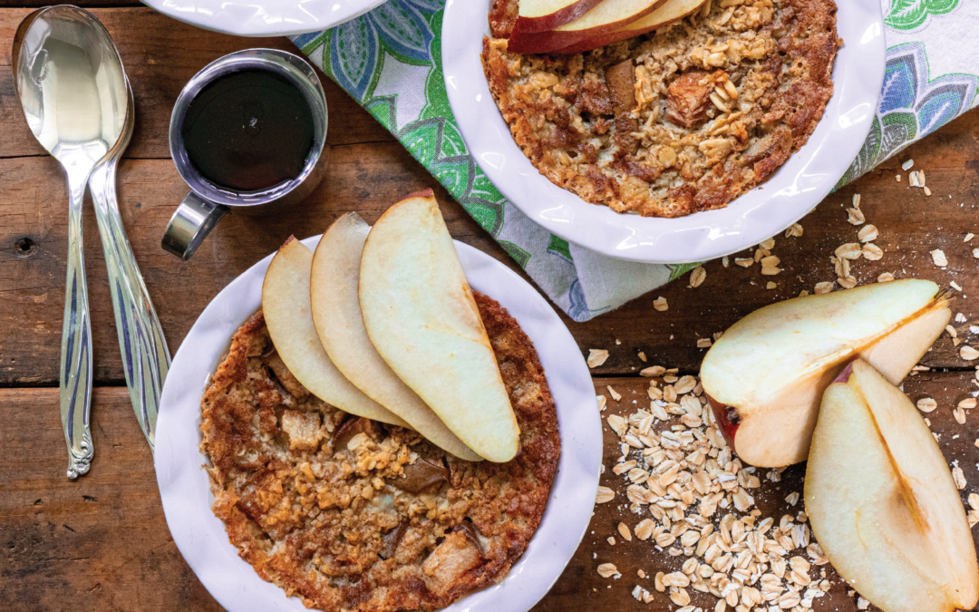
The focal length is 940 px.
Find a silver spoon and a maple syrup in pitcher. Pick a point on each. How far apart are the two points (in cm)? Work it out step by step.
Silver spoon: at (130, 292), depth: about 33.0 cm
Maple syrup in pitcher: at (248, 131), depth: about 31.7 cm
Offset in the image plane: about 7.0 cm
Depth offset = 33.0 - 31.7 = 1.3 cm
Straight-line distance = sqrt(offset in the image plane^2 + depth offset^2) = sqrt(7.0^2 + 1.3^2) = 7.1 cm
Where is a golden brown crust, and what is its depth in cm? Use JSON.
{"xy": [371, 485], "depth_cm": 30.1}
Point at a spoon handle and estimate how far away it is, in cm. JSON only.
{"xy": [76, 344], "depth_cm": 33.2}
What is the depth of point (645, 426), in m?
0.334
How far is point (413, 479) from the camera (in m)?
0.301
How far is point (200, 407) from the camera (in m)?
0.296
